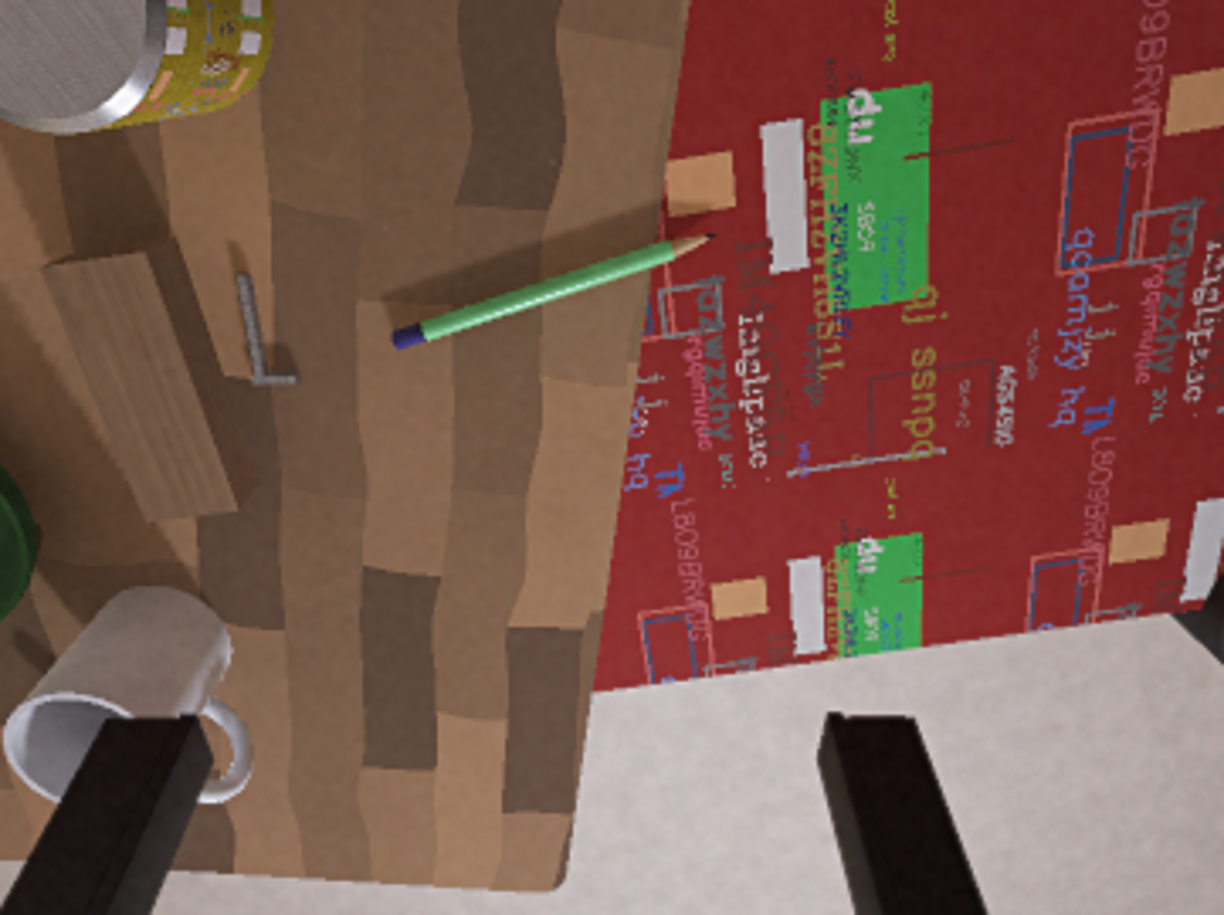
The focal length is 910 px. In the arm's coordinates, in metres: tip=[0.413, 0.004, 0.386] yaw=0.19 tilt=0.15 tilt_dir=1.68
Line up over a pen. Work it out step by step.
Pen: at (547, 289)
Where the gripper would land: (557, 269)
Gap right in the picture ≈ -0.003 m
Gap up in the picture ≈ -0.007 m
Picture right, in the arm's axes = (cos(yaw), sin(yaw)) = (cos(0.19), sin(0.19)) = (0.982, 0.189)
Picture up, in the arm's axes = (-sin(yaw), cos(yaw)) = (-0.189, 0.982)
Move = gap right × picture right + gap up × picture up = -0.003 × (0.982, 0.189) + (-0.007) × (-0.189, 0.982) = (-0.002, -0.007) m
New position = tip + move = (0.413, 0.004) + (-0.002, -0.007) = (0.411, -0.003) m
Length of the move = √((-0.002)² + (-0.007)²) = 0.007 m
Lined up to begin with (within 0.02 m)? 0.007 < 0.02, so yes
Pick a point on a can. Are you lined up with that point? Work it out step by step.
Can: at (79, 8)
Where the gripper would land: (557, 269)
Gap right in the picture ≈ -0.125 m
Gap up in the picture ≈ 0.089 m
Picture right, in the arm's axes = (cos(yaw), sin(yaw)) = (cos(0.19), sin(0.19)) = (0.982, 0.189)
Picture up, in the arm's axes = (-sin(yaw), cos(yaw)) = (-0.189, 0.982)
Move = gap right × picture right + gap up × picture up = -0.125 × (0.982, 0.189) + 0.089 × (-0.189, 0.982) = (-0.140, 0.064) m
New position = tip + move = (0.413, 0.004) + (-0.140, 0.064) = (0.273, 0.068) m
Length of the move = √((-0.140)² + 0.064²) = 0.154 m
Lined up (within 0.02 m)? 0.154 ≥ 0.02, so no
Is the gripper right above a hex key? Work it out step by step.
Hex key: at (259, 343)
Where the gripper would land: (557, 269)
Gap right in the picture ≈ -0.129 m
Gap up in the picture ≈ -0.032 m
Picture right, in the arm's axes = (cos(yaw), sin(yaw)) = (cos(0.19), sin(0.19)) = (0.982, 0.189)
Picture up, in the arm's axes = (-sin(yaw), cos(yaw)) = (-0.189, 0.982)
Move = gap right × picture right + gap up × picture up = -0.129 × (0.982, 0.189) + (-0.032) × (-0.189, 0.982) = (-0.121, -0.056) m
New position = tip + move = (0.413, 0.004) + (-0.121, -0.056) = (0.292, -0.052) m
Length of the move = √((-0.121)² + (-0.056)²) = 0.133 m
Lined up (within 0.02 m)? 0.133 ≥ 0.02, so no
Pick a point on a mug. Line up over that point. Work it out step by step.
Mug: at (133, 676)
Where the gripper would land: (557, 269)
Gap right in the picture ≈ -0.187 m
Gap up in the picture ≈ -0.163 m
Picture right, in the arm's axes = (cos(yaw), sin(yaw)) = (cos(0.19), sin(0.19)) = (0.982, 0.189)
Picture up, in the arm's axes = (-sin(yaw), cos(yaw)) = (-0.189, 0.982)
Move = gap right × picture right + gap up × picture up = -0.187 × (0.982, 0.189) + (-0.163) × (-0.189, 0.982) = (-0.153, -0.195) m
New position = tip + move = (0.413, 0.004) + (-0.153, -0.195) = (0.260, -0.191) m
Length of the move = √((-0.153)² + (-0.195)²) = 0.248 m
Lined up to begin with (within 0.02 m)? 0.248 ≥ 0.02, so no
